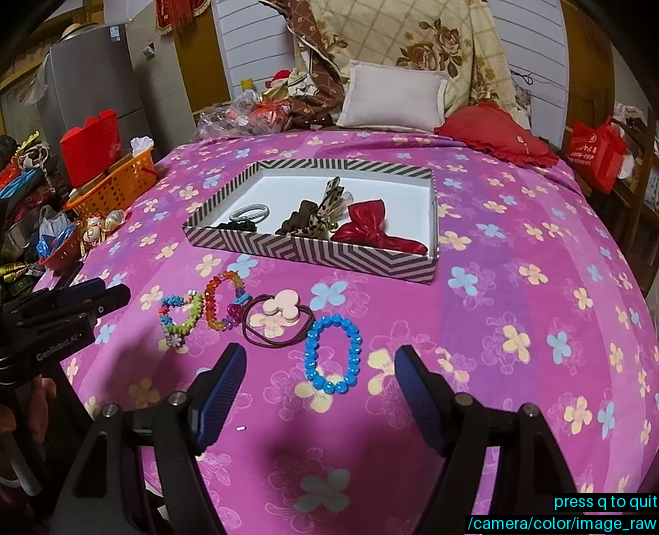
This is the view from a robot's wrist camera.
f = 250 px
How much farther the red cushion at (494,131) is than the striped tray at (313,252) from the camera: 23.2 cm.
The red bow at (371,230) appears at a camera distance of 27.2 cm.
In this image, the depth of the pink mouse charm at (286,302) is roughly 23.9 cm.
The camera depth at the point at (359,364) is 19.3 cm.
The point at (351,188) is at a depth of 38.9 cm.
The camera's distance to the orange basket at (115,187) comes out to 48.6 cm.
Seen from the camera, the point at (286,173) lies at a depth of 44.7 cm.
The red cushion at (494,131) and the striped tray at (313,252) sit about 68.9 cm from each other.
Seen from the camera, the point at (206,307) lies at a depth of 24.8 cm.
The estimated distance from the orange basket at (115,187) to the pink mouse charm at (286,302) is 64.3 cm.
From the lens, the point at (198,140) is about 88.5 cm away.
